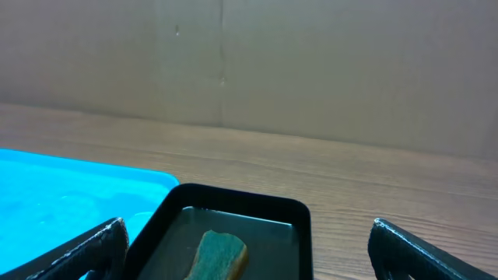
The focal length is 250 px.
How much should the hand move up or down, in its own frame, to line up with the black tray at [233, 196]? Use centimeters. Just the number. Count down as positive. 14.5
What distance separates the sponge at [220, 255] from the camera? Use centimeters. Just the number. 26.3
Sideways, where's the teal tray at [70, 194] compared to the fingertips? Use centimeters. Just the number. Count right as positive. -26.9
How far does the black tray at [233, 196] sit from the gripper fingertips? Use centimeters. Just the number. 25.7
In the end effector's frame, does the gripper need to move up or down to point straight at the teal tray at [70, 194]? down
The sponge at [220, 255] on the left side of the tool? Yes
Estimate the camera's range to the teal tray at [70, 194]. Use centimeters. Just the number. 37.9
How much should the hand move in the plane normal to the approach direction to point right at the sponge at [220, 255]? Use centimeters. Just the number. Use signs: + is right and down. -2.8, 14.9
